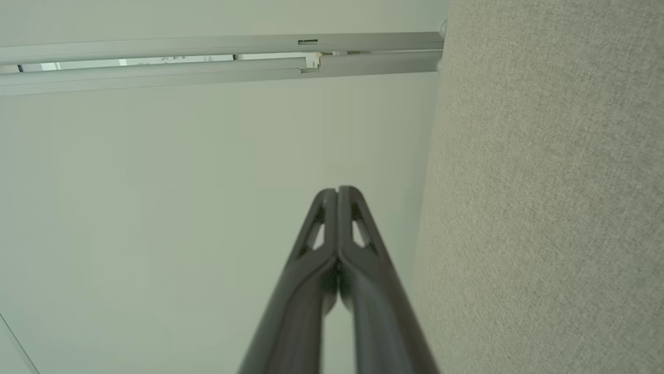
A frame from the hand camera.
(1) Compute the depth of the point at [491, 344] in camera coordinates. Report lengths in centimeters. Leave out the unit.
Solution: 34.0
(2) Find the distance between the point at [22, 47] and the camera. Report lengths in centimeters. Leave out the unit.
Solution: 57.6
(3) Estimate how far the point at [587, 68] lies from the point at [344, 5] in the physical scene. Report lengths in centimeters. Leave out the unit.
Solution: 45.6
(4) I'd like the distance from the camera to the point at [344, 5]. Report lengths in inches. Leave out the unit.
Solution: 23.4
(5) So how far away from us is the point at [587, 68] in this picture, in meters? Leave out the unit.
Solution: 0.216
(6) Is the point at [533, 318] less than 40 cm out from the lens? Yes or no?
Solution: yes
